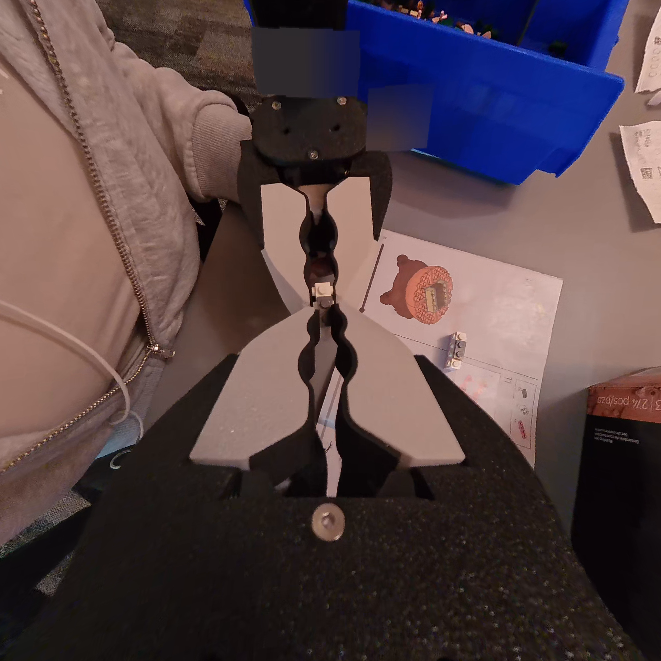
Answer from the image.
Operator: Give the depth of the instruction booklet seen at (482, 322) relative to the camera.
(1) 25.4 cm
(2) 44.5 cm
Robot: 1
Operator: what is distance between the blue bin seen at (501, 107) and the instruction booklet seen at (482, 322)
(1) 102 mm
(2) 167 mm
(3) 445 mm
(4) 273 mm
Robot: 2
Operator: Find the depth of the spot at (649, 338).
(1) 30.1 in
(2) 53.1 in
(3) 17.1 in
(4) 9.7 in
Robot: 4
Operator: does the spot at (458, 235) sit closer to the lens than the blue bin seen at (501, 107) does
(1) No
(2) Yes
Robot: 1
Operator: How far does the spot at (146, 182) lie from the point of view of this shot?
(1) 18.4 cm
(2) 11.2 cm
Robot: 1
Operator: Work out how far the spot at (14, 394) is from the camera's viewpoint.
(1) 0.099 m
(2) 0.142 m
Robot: 2
